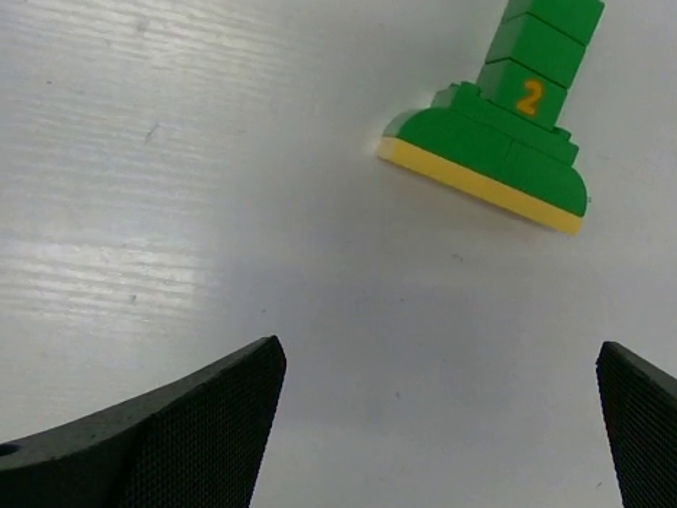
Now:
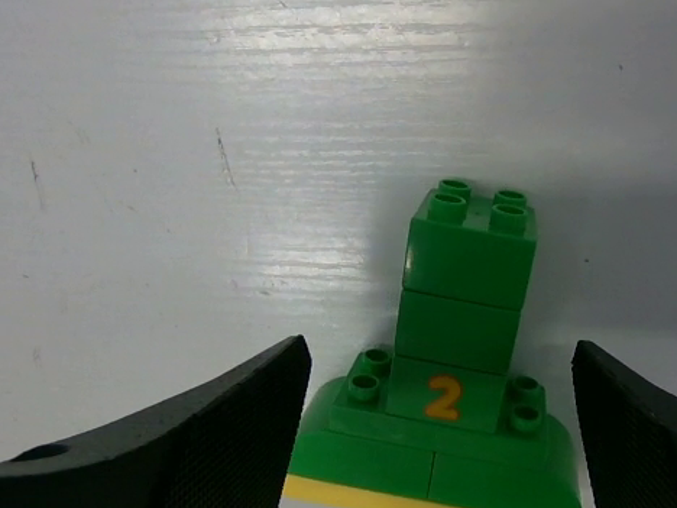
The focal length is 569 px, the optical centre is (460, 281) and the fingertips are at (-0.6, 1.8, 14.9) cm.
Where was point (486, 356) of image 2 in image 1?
[561, 73]
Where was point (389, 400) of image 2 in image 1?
[495, 91]
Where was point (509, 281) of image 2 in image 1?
[586, 24]
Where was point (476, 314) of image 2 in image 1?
[563, 41]
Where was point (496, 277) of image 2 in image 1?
[580, 19]
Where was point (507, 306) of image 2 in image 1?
[580, 41]
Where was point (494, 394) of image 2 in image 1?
[557, 103]
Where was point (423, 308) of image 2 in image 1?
[534, 29]
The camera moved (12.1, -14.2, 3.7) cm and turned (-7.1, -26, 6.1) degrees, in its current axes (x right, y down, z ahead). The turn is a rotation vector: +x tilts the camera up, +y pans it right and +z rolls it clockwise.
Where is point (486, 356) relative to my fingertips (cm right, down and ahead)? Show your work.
In image 1: (561, 73)
Lens distortion: small
Corrected for the turn = (561, 73) rotated by (7.1, 26, -6.1) degrees = (856, -97)
Parallax in y = -97 - 356 = -453 px
Pixels from centre = -97 - 281 = -378 px
Depth = (focal length · move down - pixels from centre · move ahead) / parallax = (569 · (-14.2) - (-378) · 3.7) / (-453) = (-8079.8 - (-1398.6)) / (-453) = -6681.2 / (-453) = 14.7 cm
Right of the camera = (x - centre x) · depth / focal length = (486 - 460) · 14.7 / 569 = 0.7 cm
Down from the camera = (y - centre y) · depth / focal length = (356 - 281) · 14.7 / 569 = 1.9 cm
Offset = (right, down, depth) - fingertips = (0.7, 1.9, 14.7) - (-0.6, 1.8, 14.9) = (1.3, 0.1, -0.2) cm
Between the fingers? yes
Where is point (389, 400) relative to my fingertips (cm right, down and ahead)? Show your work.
In image 1: (495, 91)
Lens distortion: small
Corrected for the turn = (495, 91) rotated by (7.1, 26, -6.1) degrees = (762, -45)
Parallax in y = -45 - 400 = -445 px
Pixels from centre = -45 - 281 = -326 px
Depth = (focal length · move down - pixels from centre · move ahead) / parallax = (569 · (-14.2) - (-326) · 3.7) / (-445) = (-8079.8 - (-1206.2)) / (-445) = -6873.6 / (-445) = 15.4 cm
Right of the camera = (x - centre x) · depth / focal length = (389 - 460) · 15.4 / 569 = -1.9 cm
Down from the camera = (y - centre y) · depth / focal length = (400 - 281) · 15.4 / 569 = 3.2 cm
Offset = (right, down, depth) - fingertips = (-1.9, 3.2, 15.4) - (-0.6, 1.8, 14.9) = (-1.3, 1.4, 0.5) cm
Between the fingers? maybe
